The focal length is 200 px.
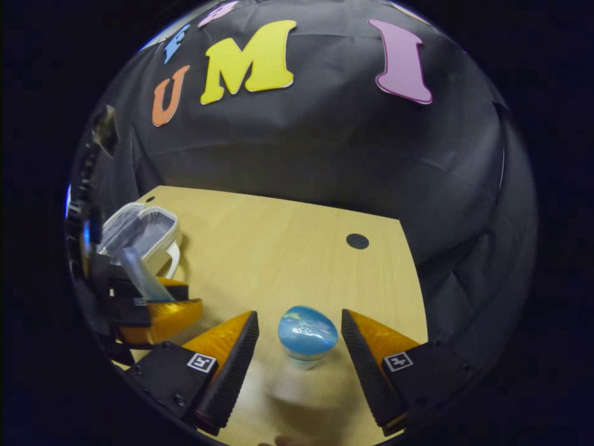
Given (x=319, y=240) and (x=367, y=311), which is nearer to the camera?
(x=367, y=311)

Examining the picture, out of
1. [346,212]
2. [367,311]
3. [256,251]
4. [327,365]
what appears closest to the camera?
[327,365]

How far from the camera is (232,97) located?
43.6 cm

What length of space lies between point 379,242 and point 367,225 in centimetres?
7.2

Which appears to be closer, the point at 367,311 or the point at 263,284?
the point at 367,311

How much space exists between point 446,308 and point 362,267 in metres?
0.600

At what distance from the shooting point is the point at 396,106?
0.342 metres

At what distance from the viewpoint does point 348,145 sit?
44.5 cm

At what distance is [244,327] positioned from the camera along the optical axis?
0.112m

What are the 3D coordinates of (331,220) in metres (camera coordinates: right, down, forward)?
(0.089, -0.008, 0.502)

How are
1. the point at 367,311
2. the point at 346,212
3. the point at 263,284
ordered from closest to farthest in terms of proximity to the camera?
the point at 367,311
the point at 263,284
the point at 346,212

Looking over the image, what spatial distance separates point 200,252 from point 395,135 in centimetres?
55.0

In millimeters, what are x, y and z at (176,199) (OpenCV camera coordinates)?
(-428, -95, 592)

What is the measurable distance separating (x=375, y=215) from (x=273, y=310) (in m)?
0.408

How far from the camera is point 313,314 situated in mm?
131

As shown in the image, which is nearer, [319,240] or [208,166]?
[319,240]

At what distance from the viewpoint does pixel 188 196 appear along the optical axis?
0.613m

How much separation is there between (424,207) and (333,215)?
10.69 inches

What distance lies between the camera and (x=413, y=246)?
1.820 feet

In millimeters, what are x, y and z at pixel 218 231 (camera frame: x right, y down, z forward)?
(-189, 24, 445)

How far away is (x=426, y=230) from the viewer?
1.670 feet

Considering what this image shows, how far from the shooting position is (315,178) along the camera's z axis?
0.528 m

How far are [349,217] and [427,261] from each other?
36.5cm
